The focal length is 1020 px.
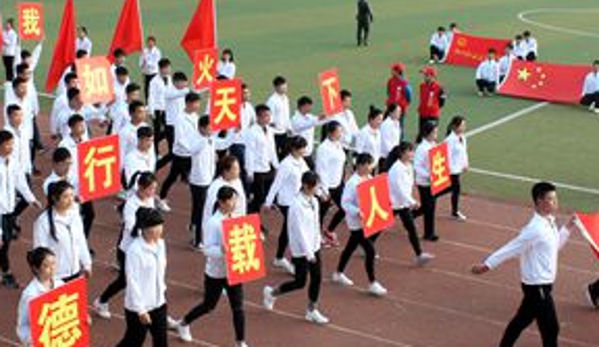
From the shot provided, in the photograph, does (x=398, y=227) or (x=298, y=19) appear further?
(x=298, y=19)

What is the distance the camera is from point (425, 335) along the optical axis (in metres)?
9.77

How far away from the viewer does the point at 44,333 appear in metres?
6.77

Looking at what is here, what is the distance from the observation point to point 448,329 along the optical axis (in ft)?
32.7

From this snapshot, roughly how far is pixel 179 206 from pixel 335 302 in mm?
3618

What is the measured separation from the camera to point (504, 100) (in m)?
22.0

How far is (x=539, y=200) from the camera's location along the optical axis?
8759 millimetres

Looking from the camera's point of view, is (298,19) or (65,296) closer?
(65,296)

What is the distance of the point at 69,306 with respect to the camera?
7.01 meters

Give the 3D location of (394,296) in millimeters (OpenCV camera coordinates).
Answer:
(950, 1240, 10687)

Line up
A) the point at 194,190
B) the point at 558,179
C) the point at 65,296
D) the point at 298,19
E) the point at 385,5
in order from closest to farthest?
the point at 65,296 < the point at 194,190 < the point at 558,179 < the point at 298,19 < the point at 385,5

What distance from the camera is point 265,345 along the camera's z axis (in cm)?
923

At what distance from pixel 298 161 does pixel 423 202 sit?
97.1 inches

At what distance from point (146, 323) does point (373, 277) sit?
348cm

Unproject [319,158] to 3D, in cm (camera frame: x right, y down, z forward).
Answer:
(22, -16, 1151)

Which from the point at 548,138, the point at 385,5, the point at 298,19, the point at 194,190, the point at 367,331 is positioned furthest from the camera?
the point at 385,5

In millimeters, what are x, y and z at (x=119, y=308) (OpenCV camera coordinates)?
(-1729, 1300, 9841)

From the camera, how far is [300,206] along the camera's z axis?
9.47 metres

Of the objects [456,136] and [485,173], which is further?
[485,173]

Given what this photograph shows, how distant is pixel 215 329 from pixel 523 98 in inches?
562

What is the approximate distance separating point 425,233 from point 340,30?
19.0m

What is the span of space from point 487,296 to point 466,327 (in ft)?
3.12

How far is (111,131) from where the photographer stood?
13878 millimetres
